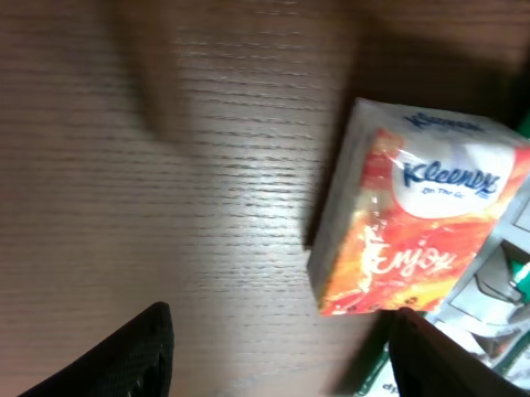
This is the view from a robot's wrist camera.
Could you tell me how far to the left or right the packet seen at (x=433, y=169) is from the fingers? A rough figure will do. right by 4 cm
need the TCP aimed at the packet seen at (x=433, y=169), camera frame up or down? up
